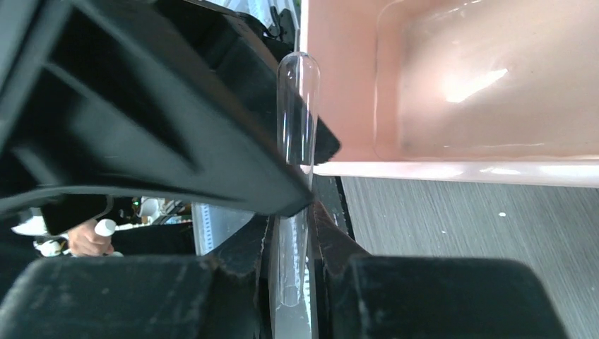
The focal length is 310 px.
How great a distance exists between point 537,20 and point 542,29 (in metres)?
0.010

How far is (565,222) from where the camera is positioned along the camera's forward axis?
256mm

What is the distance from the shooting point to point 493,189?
29.9 centimetres

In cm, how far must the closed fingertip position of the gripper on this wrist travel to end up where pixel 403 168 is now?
10.1

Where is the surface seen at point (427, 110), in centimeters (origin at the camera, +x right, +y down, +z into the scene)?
(14.4, -6.8, 34.7)

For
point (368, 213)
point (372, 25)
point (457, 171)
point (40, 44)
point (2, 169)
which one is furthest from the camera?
point (368, 213)

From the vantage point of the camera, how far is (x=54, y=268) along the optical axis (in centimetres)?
3.3

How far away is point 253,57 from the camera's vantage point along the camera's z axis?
132mm

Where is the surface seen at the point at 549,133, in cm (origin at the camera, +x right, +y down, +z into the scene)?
(21.5, -3.2, 26.1)

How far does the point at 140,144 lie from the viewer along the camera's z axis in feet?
0.309

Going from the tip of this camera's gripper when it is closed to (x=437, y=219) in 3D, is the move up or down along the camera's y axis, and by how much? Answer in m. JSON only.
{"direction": "down", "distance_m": 0.038}

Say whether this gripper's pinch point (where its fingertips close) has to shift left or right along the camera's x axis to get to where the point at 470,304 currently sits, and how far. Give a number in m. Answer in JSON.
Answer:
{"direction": "right", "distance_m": 0.020}

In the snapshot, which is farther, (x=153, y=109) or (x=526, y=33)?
(x=526, y=33)

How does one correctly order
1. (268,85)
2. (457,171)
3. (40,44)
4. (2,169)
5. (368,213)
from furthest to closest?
(368,213), (457,171), (268,85), (2,169), (40,44)

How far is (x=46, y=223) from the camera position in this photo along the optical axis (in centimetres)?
16.1

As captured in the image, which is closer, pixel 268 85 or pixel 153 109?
pixel 153 109

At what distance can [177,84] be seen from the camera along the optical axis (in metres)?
0.082

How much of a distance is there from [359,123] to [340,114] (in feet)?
0.104

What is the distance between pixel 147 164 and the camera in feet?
0.319

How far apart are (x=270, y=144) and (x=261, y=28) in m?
0.536

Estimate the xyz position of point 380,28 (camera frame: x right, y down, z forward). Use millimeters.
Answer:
(94, -169, 363)

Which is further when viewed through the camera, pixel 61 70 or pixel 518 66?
pixel 518 66

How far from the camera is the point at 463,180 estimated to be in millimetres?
186

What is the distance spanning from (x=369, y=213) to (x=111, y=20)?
0.383m

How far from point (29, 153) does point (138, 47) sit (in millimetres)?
56

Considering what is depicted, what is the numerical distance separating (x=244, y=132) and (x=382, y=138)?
0.302m

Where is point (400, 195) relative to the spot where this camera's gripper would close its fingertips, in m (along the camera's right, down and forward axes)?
(0.127, 0.014, 0.230)
